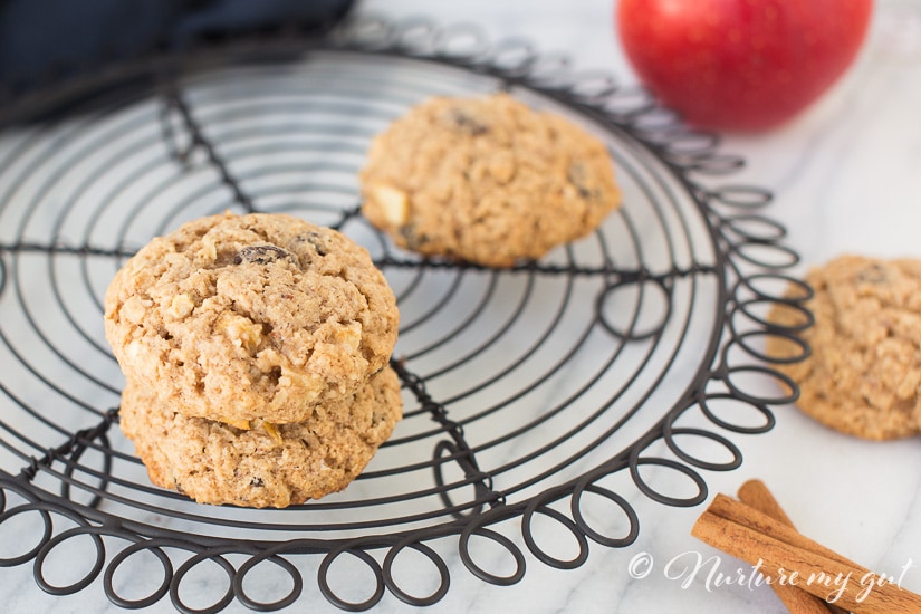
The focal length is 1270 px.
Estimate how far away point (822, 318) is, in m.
0.364
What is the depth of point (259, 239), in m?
0.317
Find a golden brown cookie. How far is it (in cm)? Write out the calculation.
Pixel: (250, 318)
Endpoints: (105, 318), (397, 318)
Apparent span = 397 - 105 = 292 px
Actual span ≈ 6.8 cm
Distance = focal length · actual span / apparent span = 1270 · 6.8 / 292 = 29.6 cm
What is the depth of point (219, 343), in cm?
28.8
